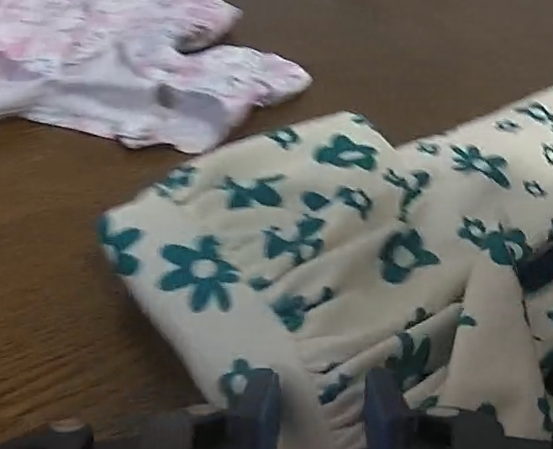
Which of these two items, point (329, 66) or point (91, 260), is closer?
point (91, 260)

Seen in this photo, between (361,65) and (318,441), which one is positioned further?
(361,65)

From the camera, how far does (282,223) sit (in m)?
0.228

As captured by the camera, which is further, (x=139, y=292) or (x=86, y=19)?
(x=86, y=19)

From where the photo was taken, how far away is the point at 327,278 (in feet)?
0.672

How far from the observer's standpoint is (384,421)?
115 millimetres

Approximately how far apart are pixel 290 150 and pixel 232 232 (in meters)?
0.060

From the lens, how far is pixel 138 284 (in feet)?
0.691

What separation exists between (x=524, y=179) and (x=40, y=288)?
0.779 ft

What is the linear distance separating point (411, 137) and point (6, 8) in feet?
0.908

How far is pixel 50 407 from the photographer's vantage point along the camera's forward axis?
20.4cm

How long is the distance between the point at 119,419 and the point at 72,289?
0.065m

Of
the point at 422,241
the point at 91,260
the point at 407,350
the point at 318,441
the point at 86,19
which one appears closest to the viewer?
the point at 318,441

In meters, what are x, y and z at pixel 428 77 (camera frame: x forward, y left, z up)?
(0.414, -0.103, 0.101)

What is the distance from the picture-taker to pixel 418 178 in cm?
28.0

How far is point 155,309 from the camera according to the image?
203 millimetres

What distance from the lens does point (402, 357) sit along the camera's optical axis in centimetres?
18.7

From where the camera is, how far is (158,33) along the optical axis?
13.88 inches

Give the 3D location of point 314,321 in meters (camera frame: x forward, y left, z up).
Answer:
(0.193, -0.012, -0.030)

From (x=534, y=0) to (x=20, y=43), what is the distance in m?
0.503

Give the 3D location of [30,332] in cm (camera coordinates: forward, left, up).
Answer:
(22.7, 9.6, -4.1)

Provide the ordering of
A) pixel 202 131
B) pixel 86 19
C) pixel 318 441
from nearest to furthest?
pixel 318 441
pixel 202 131
pixel 86 19

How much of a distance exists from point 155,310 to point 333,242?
6.6 centimetres
